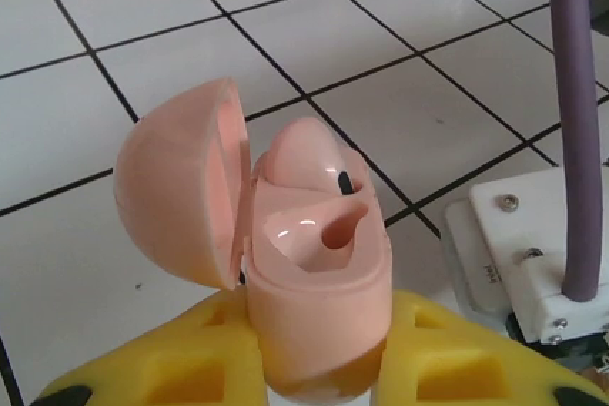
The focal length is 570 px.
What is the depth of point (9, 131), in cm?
30.6
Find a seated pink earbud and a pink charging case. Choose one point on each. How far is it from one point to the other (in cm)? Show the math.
Seated pink earbud: at (304, 160), depth ≈ 9.2 cm
Pink charging case: at (203, 217), depth ≈ 7.2 cm
Gap across the image ≈ 1.4 cm
Depth gap = 9.2 - 7.2 = 2.0 cm
Total distance = sqrt(gap across the image^2 + depth gap^2) = sqrt(1.4^2 + 2.0^2) = 2.4 cm
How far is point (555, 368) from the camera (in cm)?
6.6
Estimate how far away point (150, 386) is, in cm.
6.7
